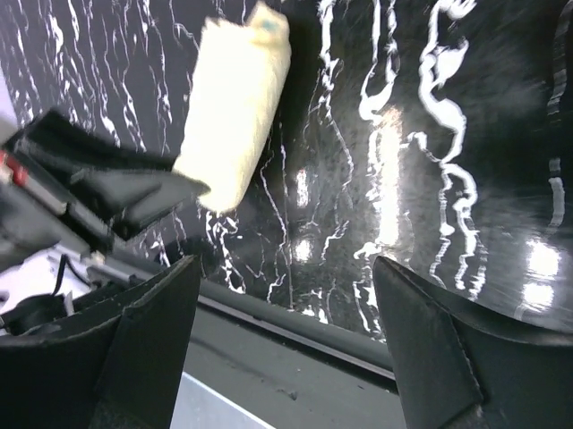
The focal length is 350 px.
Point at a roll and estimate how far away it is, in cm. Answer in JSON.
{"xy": [243, 60], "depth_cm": 21.5}
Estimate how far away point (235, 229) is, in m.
0.341
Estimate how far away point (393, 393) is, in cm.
27.9
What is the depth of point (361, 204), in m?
0.251
